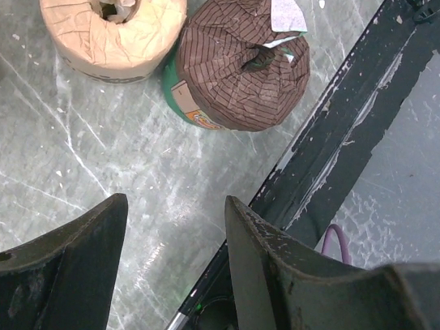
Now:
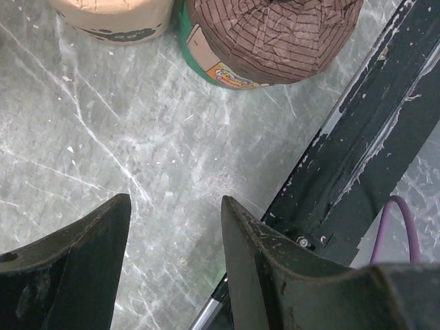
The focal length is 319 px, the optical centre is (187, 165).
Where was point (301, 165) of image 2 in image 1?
[259, 194]
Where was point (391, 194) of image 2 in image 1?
[331, 221]
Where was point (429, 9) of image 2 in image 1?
[360, 74]
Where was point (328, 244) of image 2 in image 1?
hidden
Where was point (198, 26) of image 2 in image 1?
[185, 82]
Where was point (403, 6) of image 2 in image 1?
[341, 70]
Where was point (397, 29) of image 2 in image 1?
[337, 87]
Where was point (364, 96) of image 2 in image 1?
[311, 139]
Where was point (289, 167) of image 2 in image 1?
[249, 196]
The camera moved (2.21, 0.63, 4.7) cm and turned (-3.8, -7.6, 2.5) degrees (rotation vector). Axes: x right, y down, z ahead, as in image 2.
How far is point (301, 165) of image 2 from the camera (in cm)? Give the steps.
Same point in image 1: (259, 194)
Lens distortion: small
Without the rotation = (259, 194) rotated by (3.8, 7.6, -2.5) degrees = (306, 169)
Parallax in x = 306 − 301 = 5 px, too small to triangulate
Depth by eye ≈ 35.1 cm
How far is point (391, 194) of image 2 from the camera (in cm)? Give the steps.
Same point in image 1: (331, 221)
Lens distortion: small
Without the rotation = (331, 221) rotated by (3.8, 7.6, -2.5) degrees = (386, 195)
Parallax in x = 386 − 391 = -5 px, too small to triangulate
Depth by eye ≈ 36.9 cm
